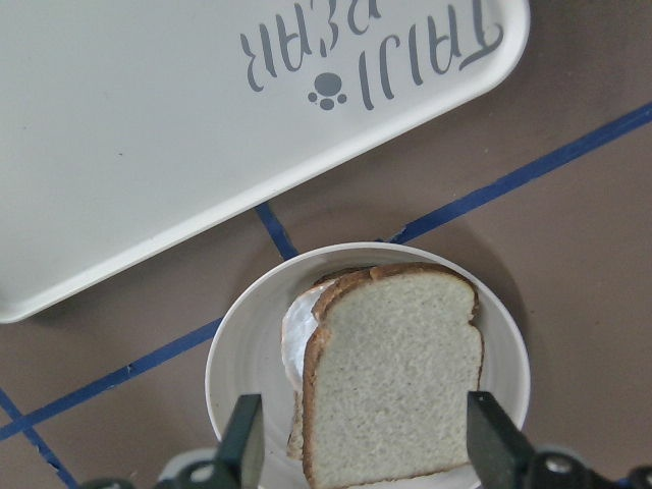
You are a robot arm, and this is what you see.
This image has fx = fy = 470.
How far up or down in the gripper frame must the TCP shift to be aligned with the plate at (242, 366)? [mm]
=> 37 millimetres down
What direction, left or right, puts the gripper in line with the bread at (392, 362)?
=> right
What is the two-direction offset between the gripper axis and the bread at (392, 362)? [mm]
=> 24 millimetres right / 20 millimetres down
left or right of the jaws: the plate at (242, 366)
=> left
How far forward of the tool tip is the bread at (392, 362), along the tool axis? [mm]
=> around 105 millimetres
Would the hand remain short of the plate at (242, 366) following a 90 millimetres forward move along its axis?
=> yep
